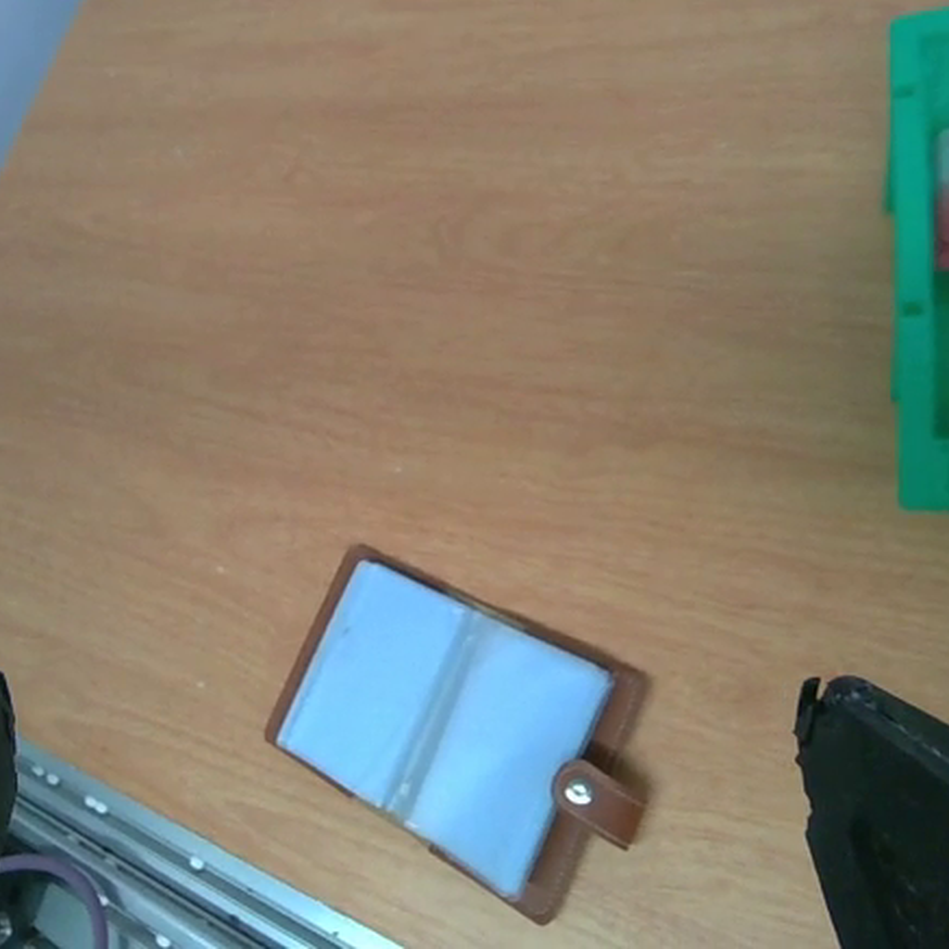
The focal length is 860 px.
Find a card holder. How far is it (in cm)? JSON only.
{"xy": [478, 726], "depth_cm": 35.5}
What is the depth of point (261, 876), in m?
0.395
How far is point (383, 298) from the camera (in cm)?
48.2
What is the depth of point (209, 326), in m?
0.534
